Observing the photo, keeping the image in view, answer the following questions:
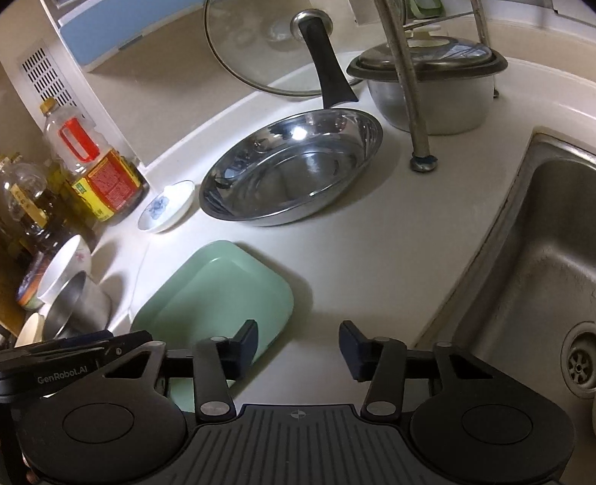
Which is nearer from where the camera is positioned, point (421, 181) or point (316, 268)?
point (316, 268)

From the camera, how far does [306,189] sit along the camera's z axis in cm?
27.1

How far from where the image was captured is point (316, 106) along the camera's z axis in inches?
18.35

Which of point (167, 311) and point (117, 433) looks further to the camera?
point (167, 311)

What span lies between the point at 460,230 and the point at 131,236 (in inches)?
17.48

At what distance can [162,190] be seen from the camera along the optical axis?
0.437 metres

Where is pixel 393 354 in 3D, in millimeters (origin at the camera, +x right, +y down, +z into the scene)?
(30, 34, 80)

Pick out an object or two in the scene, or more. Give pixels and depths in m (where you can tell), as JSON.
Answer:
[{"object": "pan", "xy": [295, 171], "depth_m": 0.306}, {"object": "lidded pot", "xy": [431, 91], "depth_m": 0.228}, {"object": "steel sink", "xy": [545, 270]}]

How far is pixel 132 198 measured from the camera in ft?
1.521

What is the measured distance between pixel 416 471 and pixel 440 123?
0.313 meters

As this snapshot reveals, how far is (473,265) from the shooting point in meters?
0.175

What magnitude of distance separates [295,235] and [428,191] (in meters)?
0.127

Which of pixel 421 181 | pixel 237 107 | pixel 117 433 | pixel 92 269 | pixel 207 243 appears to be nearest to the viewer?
pixel 117 433

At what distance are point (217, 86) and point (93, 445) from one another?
0.521 metres

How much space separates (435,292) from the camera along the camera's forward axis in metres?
0.170

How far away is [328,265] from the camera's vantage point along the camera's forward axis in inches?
8.54

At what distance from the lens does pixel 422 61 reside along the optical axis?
21.5cm

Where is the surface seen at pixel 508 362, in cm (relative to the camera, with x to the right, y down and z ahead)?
(26.7, 14.8, 25.8)
